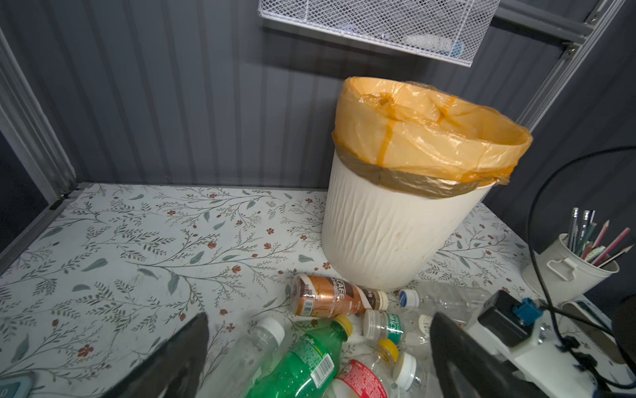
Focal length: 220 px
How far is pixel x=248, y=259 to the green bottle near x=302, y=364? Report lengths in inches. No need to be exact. Roughly 8 inches in a straight line.
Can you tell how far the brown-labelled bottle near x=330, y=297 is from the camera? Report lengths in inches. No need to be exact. 13 inches from the camera.
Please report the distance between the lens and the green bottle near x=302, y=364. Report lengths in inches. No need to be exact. The green bottle near x=302, y=364 sits about 10 inches away.
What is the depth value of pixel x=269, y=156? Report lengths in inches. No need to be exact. Its depth is about 23 inches.
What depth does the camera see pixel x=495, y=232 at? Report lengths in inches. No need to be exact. It's roughly 25 inches from the lens.
